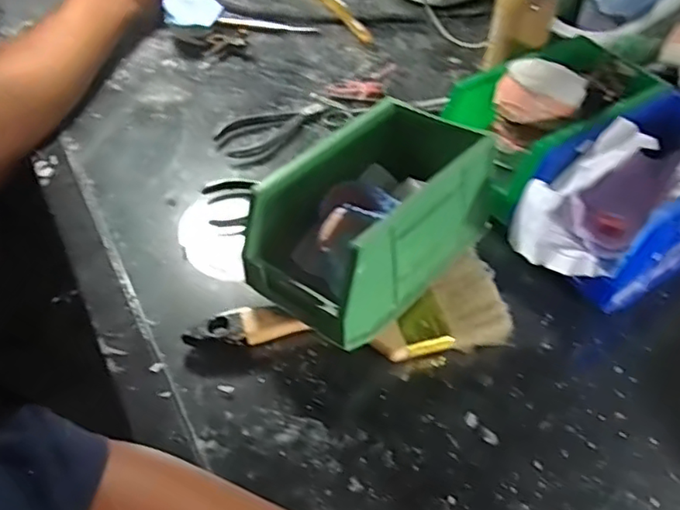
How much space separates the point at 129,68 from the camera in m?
0.64

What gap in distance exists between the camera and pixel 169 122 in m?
0.58

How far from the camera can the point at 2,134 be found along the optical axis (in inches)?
20.83

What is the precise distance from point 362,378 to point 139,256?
20.8cm

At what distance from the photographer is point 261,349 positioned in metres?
0.42

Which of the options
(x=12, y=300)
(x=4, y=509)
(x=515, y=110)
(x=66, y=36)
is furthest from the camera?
(x=12, y=300)

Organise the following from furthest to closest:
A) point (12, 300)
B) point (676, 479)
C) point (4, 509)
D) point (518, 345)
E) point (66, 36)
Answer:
point (12, 300) > point (66, 36) > point (518, 345) > point (676, 479) > point (4, 509)

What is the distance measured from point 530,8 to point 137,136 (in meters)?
0.38

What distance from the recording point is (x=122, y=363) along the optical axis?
1.343 feet

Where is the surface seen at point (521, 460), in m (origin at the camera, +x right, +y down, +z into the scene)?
(0.112, 0.127, 0.363)

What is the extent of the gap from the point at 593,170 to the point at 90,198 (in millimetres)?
408

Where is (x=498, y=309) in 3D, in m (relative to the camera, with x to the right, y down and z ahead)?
(0.113, 0.039, 0.417)

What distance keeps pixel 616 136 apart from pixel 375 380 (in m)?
0.25

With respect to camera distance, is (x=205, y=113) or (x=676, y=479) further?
(x=205, y=113)

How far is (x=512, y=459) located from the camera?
0.36 meters

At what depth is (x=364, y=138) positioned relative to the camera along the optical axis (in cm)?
43.3

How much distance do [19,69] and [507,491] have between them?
0.53 meters

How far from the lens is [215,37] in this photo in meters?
0.66

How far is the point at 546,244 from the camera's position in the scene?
41.5 centimetres

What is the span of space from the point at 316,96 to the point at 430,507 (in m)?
0.41

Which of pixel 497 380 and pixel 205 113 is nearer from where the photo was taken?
pixel 497 380

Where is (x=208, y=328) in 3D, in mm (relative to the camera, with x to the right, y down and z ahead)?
(-92, 51, 413)
